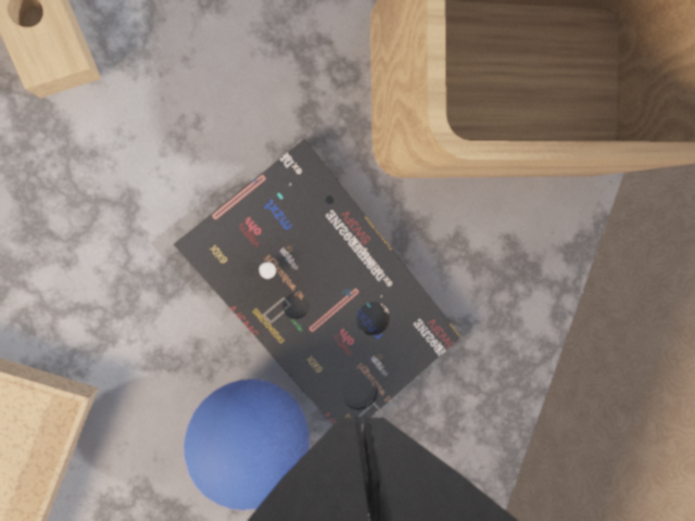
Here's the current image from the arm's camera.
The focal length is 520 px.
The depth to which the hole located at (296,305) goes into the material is 0.2 inches.
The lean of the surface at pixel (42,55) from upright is 90 deg.
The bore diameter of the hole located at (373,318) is 0.9 inches.
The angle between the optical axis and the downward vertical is 12 deg.
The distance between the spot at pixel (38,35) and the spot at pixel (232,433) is 9.6 inches.
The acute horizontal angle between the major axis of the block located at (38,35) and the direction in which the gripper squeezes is 69 deg.
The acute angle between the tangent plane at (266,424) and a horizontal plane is 38 deg.
